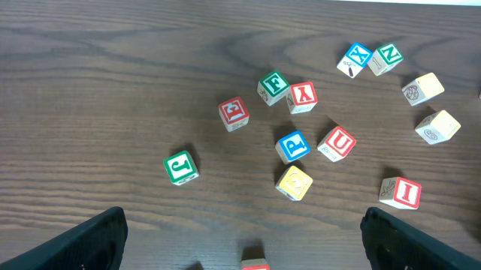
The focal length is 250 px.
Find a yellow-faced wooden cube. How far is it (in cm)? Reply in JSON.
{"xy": [293, 184], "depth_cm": 28.2}
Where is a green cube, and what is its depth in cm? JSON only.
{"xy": [181, 169], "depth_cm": 28.2}
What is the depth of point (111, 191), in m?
0.30
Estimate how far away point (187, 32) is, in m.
0.37
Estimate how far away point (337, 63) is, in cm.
36.5
